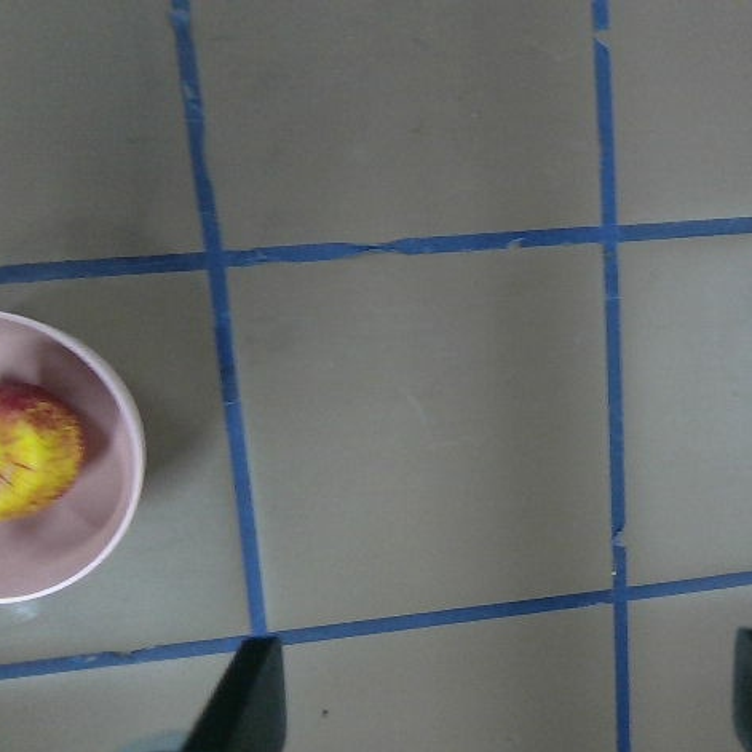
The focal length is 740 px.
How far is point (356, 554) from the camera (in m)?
0.467
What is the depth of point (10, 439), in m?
0.362
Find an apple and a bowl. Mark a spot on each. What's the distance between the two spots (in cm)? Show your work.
Apple: at (7, 438), depth ≈ 36.2 cm
Bowl: at (3, 562), depth ≈ 39.7 cm
Offset in the image plane ≈ 7.4 cm
Depth offset = 39.7 - 36.2 = 3.5 cm
Straight-line distance = sqrt(offset in the image plane^2 + depth offset^2) = sqrt(7.4^2 + 3.5^2) = 8.2 cm
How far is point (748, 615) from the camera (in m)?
0.515
